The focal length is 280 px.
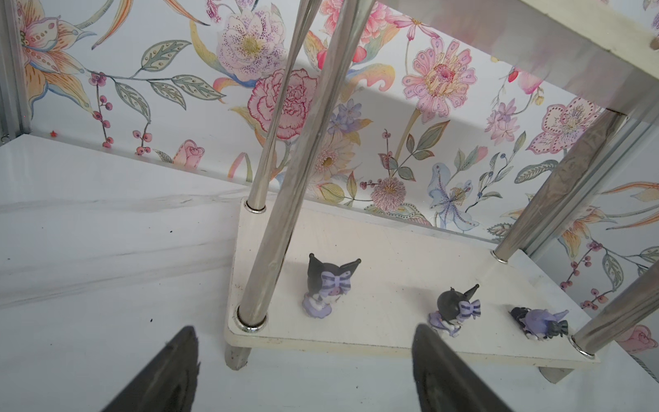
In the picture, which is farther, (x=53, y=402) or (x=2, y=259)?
(x=2, y=259)

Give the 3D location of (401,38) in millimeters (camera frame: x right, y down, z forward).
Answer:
(129, -289, 500)

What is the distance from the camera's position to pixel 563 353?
0.402 m

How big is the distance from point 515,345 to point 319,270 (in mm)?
284

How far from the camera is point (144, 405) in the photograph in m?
0.065

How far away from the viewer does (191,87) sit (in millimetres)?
461

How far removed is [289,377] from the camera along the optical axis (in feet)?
0.974

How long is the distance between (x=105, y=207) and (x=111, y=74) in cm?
22.6

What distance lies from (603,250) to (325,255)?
0.737 metres

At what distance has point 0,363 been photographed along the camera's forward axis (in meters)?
0.208

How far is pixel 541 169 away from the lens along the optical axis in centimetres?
73.3

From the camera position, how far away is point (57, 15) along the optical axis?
364 millimetres

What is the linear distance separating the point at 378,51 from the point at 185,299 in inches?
19.17

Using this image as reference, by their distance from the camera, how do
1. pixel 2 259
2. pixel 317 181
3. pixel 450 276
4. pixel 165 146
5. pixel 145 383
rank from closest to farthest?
pixel 145 383, pixel 2 259, pixel 450 276, pixel 165 146, pixel 317 181

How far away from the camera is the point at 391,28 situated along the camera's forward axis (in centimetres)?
48.7

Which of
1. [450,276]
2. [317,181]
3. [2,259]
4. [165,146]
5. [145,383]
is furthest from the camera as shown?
[317,181]

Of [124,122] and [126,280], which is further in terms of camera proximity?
[124,122]

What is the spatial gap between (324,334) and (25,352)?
0.255 m

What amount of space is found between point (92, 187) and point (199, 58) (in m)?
0.254

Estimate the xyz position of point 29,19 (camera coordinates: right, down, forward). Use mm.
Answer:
(-451, -261, 359)

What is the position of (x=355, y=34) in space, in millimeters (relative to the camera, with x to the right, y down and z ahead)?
(13, -81, 136)

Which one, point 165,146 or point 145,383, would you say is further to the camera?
point 165,146

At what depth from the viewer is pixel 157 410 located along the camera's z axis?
0.232 feet
